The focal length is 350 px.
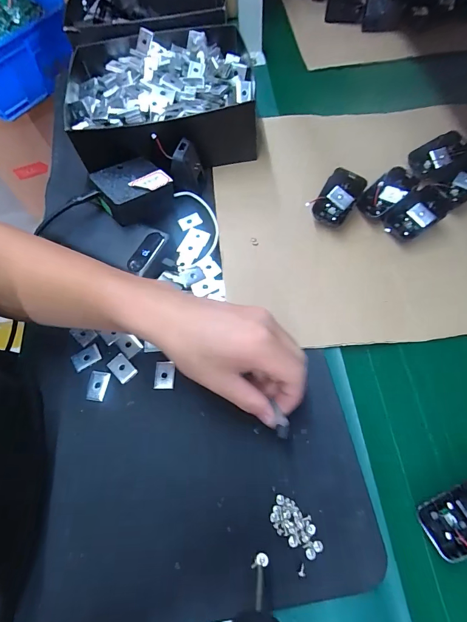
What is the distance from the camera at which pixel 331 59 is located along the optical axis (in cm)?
65.2

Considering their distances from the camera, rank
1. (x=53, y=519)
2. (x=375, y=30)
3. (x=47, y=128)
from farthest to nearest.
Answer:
(x=47, y=128) > (x=375, y=30) > (x=53, y=519)

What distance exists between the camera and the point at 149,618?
274 millimetres

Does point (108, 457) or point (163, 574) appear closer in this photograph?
point (163, 574)

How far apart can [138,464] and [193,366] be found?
0.14 metres

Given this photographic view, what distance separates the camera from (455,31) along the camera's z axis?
23.44 inches

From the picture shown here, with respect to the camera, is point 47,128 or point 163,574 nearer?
point 163,574

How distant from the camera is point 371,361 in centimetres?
36.2

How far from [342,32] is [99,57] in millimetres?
437

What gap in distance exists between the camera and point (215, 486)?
31.3cm

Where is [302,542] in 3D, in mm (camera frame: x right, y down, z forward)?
(57, 190, 286)

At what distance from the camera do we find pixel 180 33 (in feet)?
1.61

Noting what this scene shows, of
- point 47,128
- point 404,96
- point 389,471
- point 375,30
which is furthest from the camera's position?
point 47,128

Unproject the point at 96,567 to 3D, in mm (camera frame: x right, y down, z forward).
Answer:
(-114, 214, 291)

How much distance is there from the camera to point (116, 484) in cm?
31.8

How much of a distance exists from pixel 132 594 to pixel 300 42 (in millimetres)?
864

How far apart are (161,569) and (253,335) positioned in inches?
8.38

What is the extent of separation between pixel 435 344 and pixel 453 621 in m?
0.23

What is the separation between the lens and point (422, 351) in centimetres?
36.2

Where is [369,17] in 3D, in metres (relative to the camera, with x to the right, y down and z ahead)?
(0.237, -0.511, 0.601)

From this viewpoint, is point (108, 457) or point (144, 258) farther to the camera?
point (144, 258)

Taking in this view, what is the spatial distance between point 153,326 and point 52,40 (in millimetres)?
1024

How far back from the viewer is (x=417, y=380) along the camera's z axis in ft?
1.17
